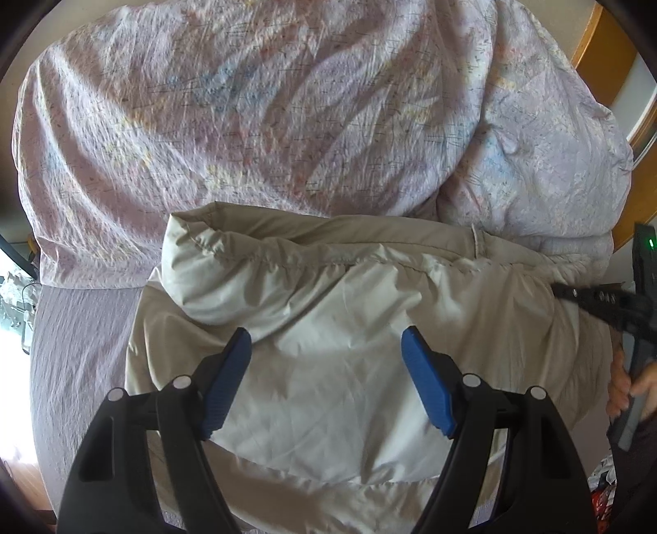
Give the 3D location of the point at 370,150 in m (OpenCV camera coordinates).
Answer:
(0.041, -0.107, 0.215)

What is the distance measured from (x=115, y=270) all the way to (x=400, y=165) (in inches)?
14.38

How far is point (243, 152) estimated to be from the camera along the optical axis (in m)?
0.18

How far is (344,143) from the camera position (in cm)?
20.4

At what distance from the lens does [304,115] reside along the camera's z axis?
0.589 feet

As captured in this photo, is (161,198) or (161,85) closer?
(161,85)

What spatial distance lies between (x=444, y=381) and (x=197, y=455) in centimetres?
7.7

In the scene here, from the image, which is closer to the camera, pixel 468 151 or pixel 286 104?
pixel 286 104

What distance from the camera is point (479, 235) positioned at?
26.9cm

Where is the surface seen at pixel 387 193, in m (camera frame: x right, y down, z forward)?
(0.063, -0.075, 0.248)

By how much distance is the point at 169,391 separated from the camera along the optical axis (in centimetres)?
6.1

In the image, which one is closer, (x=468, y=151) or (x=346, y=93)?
(x=346, y=93)

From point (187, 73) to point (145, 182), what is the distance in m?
0.11

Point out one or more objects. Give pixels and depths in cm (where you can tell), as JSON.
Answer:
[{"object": "beige padded garment", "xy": [328, 328]}, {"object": "bed", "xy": [78, 349]}, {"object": "bulky floral duvet", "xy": [255, 110], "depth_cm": 16.8}]

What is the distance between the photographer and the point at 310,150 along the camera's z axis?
7.85 inches

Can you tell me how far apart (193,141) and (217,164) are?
0.03 metres

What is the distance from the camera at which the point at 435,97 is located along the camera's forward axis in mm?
186

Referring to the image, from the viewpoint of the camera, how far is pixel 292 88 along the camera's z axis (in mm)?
162
